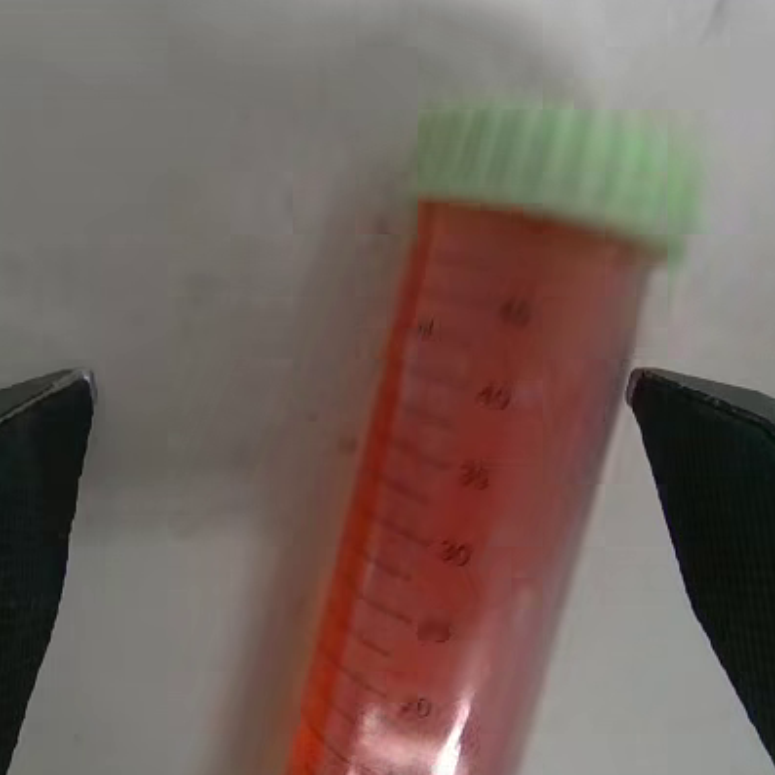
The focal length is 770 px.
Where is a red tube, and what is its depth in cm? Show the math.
Position in the image: (469, 506)
Endpoints: (364, 437), (595, 486)
Apparent size = sqrt((595 - 364)**2 + (486 - 437)**2) = 236 px
Actual size ~ 3.0 cm
Depth = focal length * actual size / apparent size = 770 * 3.0 / 236 = 9.8 cm
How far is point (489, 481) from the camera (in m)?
0.091
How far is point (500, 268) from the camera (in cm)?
8.8
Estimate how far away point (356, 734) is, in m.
0.097
